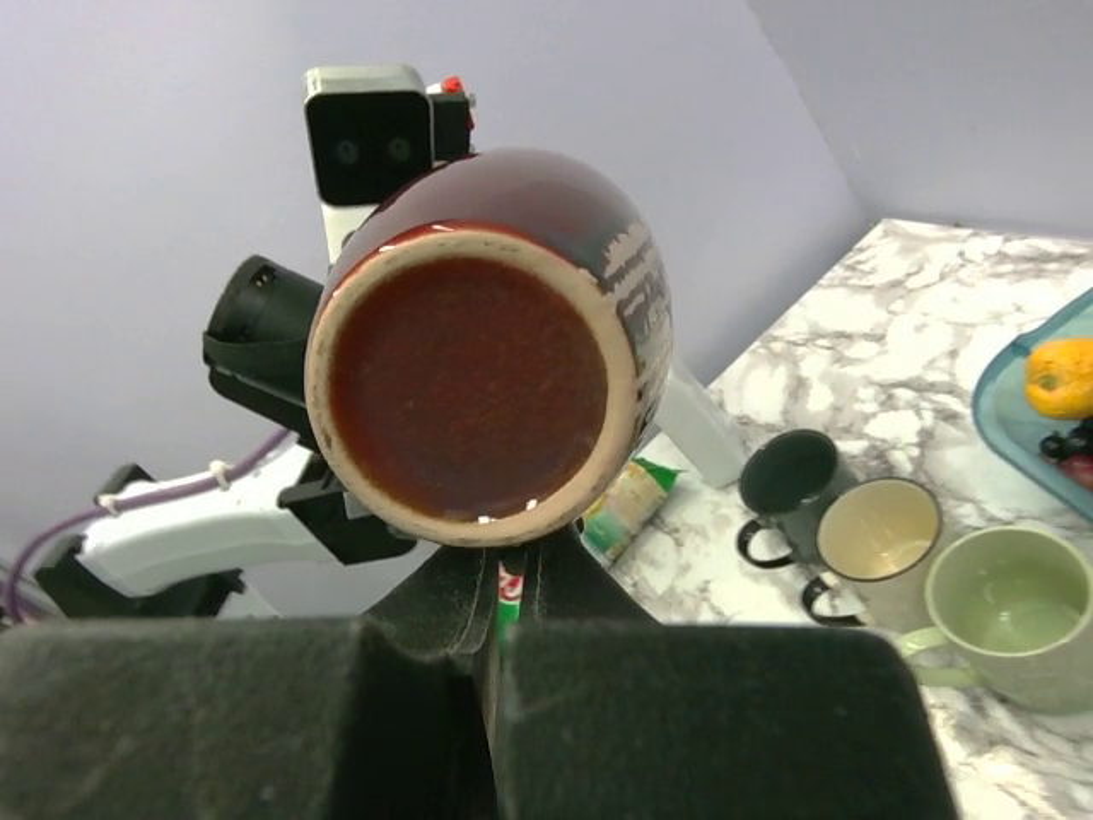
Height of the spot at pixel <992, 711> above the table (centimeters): 0
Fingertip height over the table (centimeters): 43
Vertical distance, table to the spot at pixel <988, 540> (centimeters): 8
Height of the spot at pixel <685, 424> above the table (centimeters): 10
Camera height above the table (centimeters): 50
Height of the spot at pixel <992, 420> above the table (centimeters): 8
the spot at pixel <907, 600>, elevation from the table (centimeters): 6
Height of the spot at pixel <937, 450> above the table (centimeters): 0
